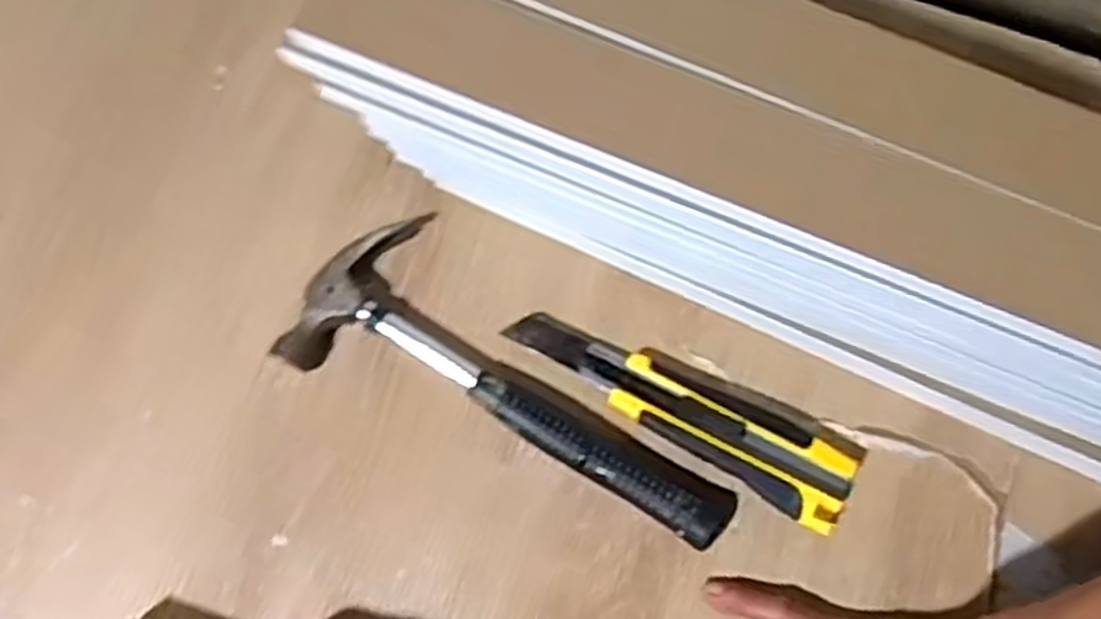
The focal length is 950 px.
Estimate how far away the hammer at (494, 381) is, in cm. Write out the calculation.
Edge pixels: (303, 299), (735, 493)
Real size across the line of sight: about 22.8 cm
Size in pixels = sqrt((735 - 303)^2 + (493 - 299)^2) = 474 px
Distance from the camera = focal length * real size / size in pixels = 950 * 22.8 / 474 = 45.7 cm
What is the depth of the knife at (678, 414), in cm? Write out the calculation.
Edge pixels: (533, 312), (845, 502)
Real size across the line of sight: about 17.9 cm
Size in pixels = sqrt((845 - 533)^2 + (502 - 312)^2) = 365 px
Distance from the camera = focal length * real size / size in pixels = 950 * 17.9 / 365 = 46.6 cm
